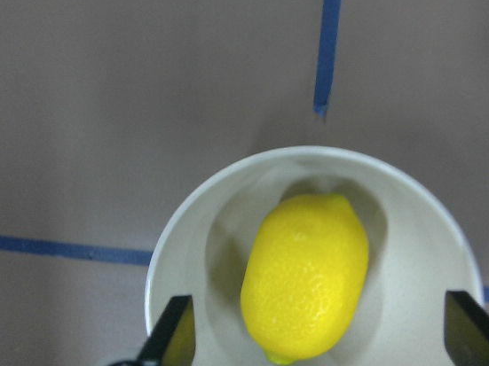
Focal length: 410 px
Exercise: find the lateral displacement from the fingertips to the bowl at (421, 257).

Right 5.8 centimeters.

What is the projected distance from the fingertips to the bowl along the approach direction?

5.5 centimeters.

